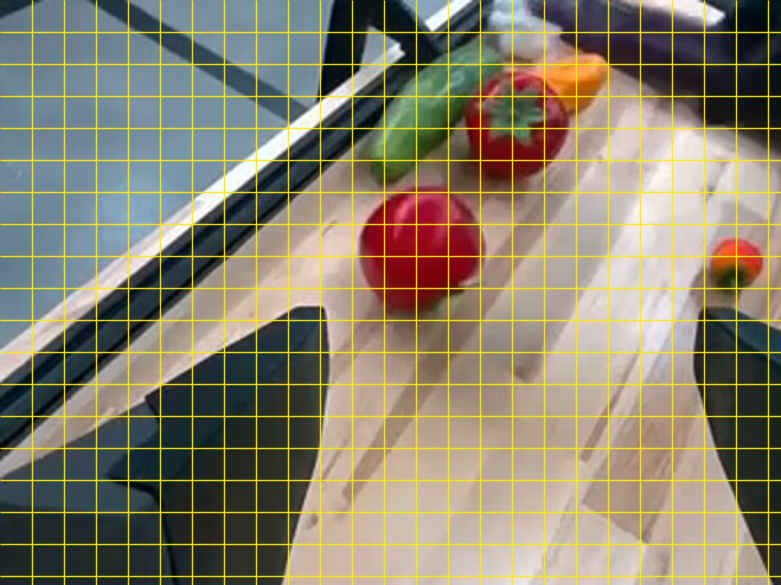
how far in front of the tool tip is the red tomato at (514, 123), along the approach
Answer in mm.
378mm
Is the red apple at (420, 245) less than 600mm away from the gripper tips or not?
yes
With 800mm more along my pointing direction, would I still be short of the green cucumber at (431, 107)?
no
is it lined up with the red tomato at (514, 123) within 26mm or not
no
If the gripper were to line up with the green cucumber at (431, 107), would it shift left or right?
left
